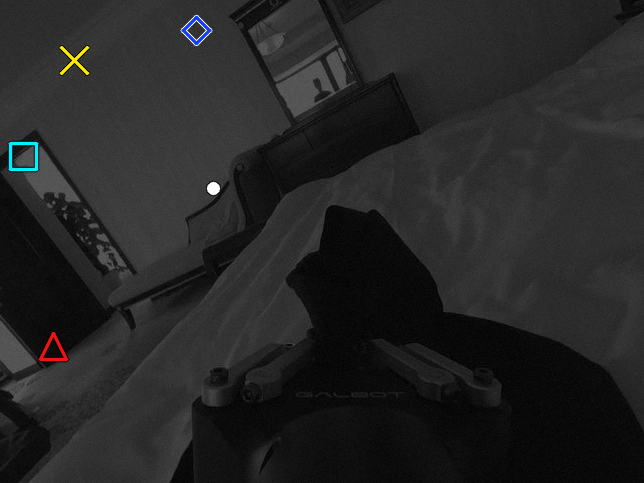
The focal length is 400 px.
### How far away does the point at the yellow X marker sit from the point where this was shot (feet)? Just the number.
11.6

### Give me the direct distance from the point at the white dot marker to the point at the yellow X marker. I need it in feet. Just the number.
5.4

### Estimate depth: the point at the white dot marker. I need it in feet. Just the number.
12.4

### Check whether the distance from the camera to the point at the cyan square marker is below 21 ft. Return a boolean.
true

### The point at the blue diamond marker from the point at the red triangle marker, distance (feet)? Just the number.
11.2

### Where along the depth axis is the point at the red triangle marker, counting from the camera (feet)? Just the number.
13.3

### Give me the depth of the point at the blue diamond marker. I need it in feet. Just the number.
10.7

